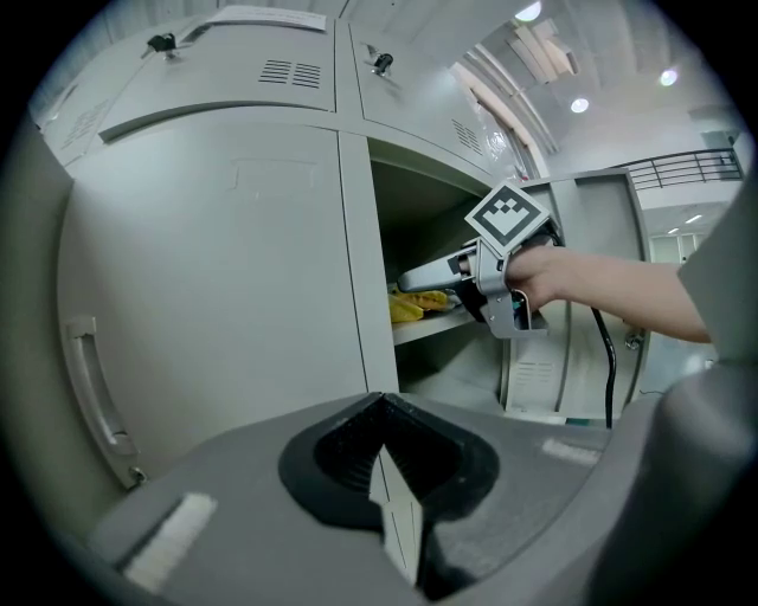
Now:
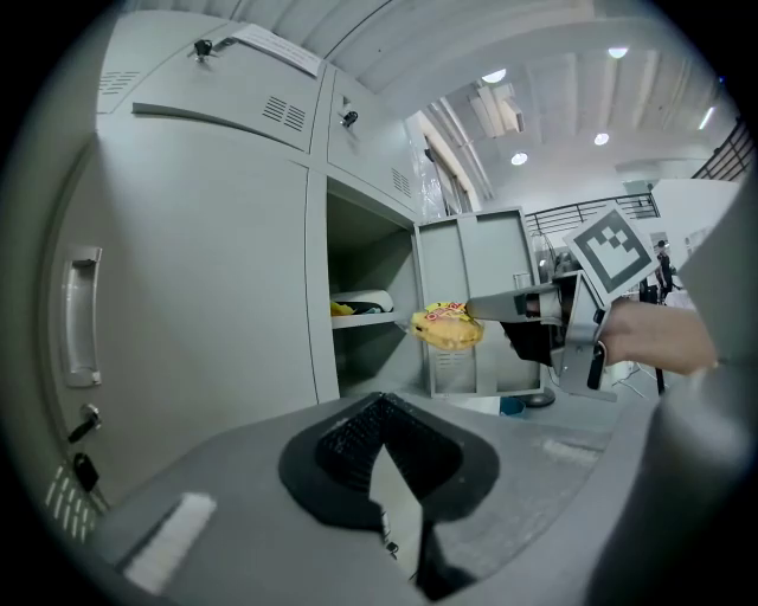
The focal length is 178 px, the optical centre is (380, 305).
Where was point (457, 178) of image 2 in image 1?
[515, 131]
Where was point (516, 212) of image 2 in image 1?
[624, 176]
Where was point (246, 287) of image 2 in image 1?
[269, 323]
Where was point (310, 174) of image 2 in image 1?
[342, 138]
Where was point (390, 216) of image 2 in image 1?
[456, 180]
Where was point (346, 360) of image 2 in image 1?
[408, 348]
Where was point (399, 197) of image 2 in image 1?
[468, 155]
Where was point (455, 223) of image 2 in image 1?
[547, 188]
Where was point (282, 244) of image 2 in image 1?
[313, 248]
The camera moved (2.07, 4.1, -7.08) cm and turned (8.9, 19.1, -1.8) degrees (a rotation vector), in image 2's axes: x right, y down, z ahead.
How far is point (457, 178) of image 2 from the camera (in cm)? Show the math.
Match in image 1: (515, 131)
Lens distortion: too large to triangulate
Depth by eye ≈ 400.0 cm
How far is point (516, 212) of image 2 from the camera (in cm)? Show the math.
Match in image 1: (624, 176)
Lens distortion: too large to triangulate
Depth by eye ≈ 31.7 cm
